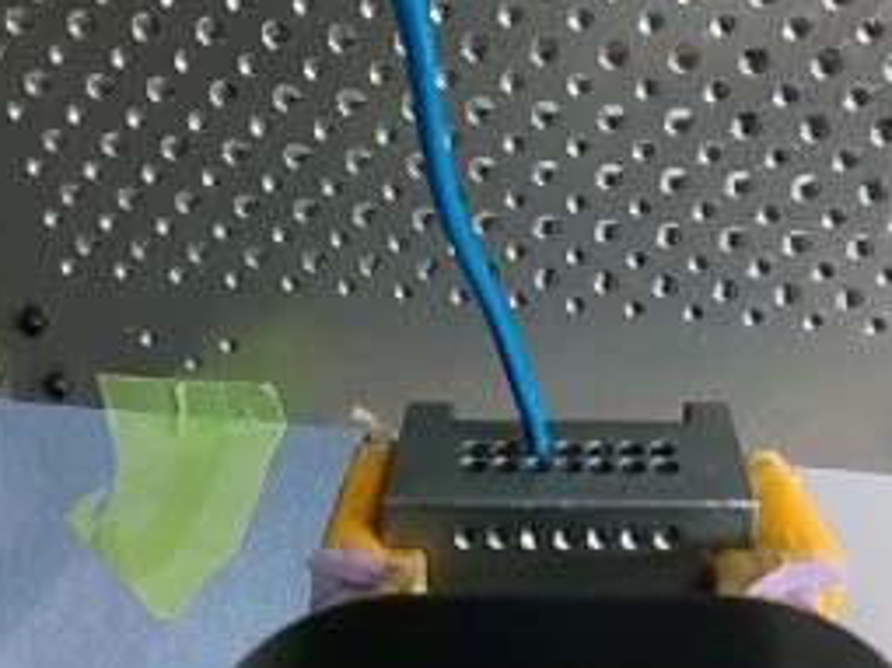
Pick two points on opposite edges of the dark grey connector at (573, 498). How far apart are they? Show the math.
Physical size ≈ 4.2 cm
Endpoints: (383, 498), (753, 498)
Size in pixels = 753 - 383 = 370 px
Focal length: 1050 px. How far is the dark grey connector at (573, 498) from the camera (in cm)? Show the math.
Depth = focal length · physical size / size in pixels = 1050 · 4.2 / 370 = 11.9 cm
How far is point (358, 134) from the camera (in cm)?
32.5
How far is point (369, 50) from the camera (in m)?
0.308
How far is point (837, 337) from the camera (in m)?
0.349
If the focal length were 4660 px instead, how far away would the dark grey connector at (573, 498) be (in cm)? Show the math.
Depth = focal length · physical size / size in pixels = 4660 · 4.2 / 370 = 52.9 cm
